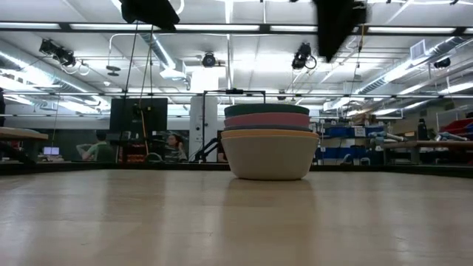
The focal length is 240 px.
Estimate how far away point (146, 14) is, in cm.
44.3
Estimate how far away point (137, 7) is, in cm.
44.1
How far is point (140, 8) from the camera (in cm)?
44.0
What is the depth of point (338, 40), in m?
0.326
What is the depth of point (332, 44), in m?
0.329
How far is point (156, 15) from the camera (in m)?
0.448
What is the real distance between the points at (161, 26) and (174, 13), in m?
0.052
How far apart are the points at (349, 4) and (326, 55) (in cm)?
7.0
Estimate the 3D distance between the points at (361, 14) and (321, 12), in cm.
9.7
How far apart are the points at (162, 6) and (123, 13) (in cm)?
11.2
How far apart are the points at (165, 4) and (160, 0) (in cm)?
1.1
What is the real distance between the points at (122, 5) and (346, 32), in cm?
39.7
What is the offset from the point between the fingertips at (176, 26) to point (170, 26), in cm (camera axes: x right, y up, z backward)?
-1.5, 0.5, -1.5
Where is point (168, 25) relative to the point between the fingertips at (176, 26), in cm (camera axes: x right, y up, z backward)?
-1.7, 0.8, -1.4
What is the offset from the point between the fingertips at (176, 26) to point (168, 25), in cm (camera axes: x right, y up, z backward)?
-1.9, 0.7, -1.4
